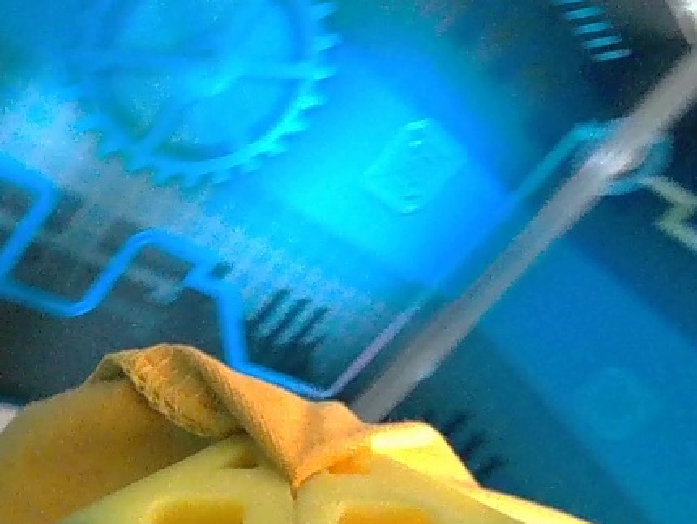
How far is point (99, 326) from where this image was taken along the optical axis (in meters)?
0.772

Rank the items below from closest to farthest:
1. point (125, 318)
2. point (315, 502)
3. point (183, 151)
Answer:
1. point (315, 502)
2. point (183, 151)
3. point (125, 318)

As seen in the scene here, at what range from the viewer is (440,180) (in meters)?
0.892

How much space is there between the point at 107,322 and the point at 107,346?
0.042m

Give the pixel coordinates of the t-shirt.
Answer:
[192,390]

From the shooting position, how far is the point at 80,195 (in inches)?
25.81

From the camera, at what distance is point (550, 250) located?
1.019 meters

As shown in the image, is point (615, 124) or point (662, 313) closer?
point (662, 313)

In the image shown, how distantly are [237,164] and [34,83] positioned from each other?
23.9cm

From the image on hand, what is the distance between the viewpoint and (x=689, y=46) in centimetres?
94.5

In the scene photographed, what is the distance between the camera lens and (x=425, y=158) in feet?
2.803

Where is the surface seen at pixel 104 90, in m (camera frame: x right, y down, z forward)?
(-0.242, -0.171, 0.600)

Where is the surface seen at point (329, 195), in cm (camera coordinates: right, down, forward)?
(-2.5, -8.6, 81.9)

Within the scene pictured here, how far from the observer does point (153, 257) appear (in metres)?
0.749

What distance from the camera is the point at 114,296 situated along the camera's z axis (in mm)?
754

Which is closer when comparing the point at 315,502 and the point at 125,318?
the point at 315,502

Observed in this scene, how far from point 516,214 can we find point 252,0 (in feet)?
1.861

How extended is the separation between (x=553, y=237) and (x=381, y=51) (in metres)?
0.457
